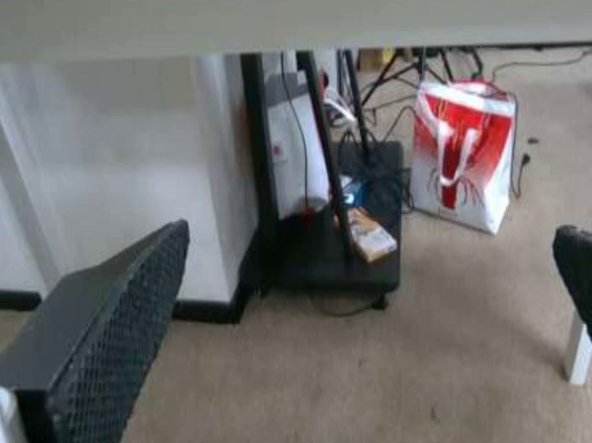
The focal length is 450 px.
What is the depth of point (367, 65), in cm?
246.0
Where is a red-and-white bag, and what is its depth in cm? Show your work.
Position in the image: (464, 155)
Edge pixels: (412, 152), (514, 159)
Size in pixels = sqrt((514 - 412)**2 + (159 - 152)**2) = 102 px
Real size ~ 29.7 cm
Distance from the camera = focal length * real size / size in pixels = 450 * 29.7 / 102 = 131.0 cm
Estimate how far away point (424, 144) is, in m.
1.34
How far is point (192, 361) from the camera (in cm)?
104.6
